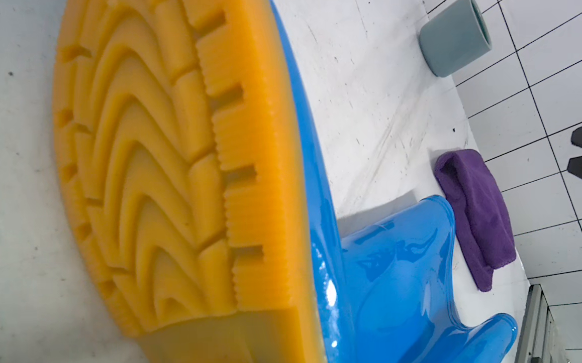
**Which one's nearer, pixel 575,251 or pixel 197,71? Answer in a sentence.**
Pixel 197,71 is in front.

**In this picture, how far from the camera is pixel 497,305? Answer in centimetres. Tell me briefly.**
38.7 cm from the camera.

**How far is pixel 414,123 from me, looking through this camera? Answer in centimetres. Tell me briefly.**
Approximately 36.0 cm.

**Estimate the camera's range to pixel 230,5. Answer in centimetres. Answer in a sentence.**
It's roughly 7.2 cm from the lens.

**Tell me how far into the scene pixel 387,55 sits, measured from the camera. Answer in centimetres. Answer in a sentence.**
The depth is 36.0 cm.

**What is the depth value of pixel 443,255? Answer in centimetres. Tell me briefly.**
Maybe 26.9 cm.

